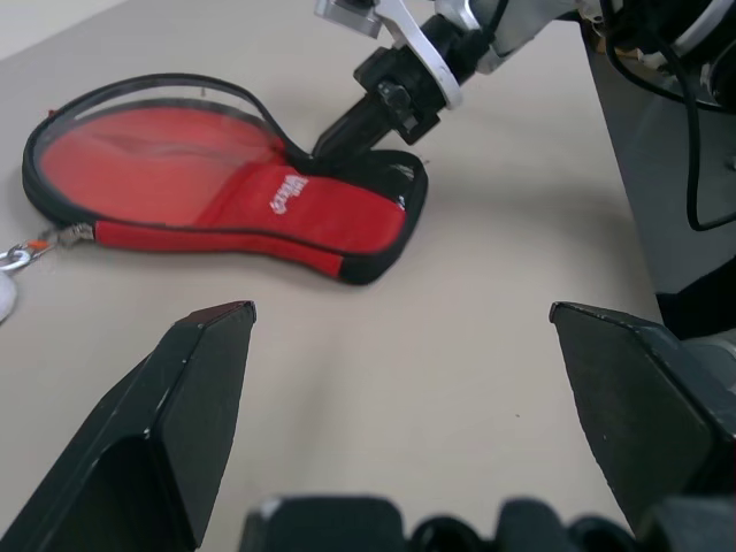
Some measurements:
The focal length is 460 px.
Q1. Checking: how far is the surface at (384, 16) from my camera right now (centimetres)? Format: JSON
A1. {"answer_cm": 25.9}

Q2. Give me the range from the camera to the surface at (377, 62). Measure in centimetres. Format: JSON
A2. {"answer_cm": 28.0}

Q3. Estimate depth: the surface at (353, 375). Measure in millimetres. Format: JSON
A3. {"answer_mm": 221}

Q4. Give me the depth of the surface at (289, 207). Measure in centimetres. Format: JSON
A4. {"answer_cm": 27.1}

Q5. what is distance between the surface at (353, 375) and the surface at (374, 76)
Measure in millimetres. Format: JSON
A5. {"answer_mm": 182}

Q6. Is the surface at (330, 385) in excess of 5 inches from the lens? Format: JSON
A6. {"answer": true}

